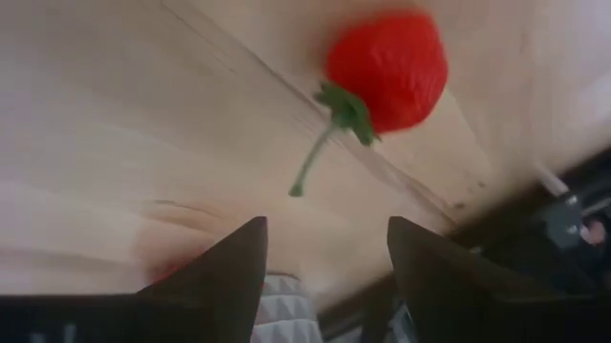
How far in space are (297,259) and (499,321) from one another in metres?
0.194

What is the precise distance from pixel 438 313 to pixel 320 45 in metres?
0.091

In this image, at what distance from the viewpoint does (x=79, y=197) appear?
126 millimetres

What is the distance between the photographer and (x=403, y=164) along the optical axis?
0.185 metres

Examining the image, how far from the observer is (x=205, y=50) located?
9.8 centimetres

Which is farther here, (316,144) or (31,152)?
(316,144)

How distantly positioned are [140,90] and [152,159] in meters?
0.032

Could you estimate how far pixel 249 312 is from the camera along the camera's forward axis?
82 mm

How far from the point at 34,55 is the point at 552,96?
0.242m

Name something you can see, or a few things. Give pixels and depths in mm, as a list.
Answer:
- strawberry (386,70): 84 mm

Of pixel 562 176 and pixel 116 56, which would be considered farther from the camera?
pixel 562 176

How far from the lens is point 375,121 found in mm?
95

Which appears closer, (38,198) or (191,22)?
(191,22)

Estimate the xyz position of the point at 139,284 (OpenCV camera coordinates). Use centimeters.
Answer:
(-10.3, 7.0, 19.3)

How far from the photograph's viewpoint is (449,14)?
4.59 inches

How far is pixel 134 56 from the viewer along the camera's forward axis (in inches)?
3.64

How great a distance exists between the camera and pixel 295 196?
175 millimetres

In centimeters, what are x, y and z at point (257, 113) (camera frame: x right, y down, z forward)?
(-1.8, -2.4, 12.3)
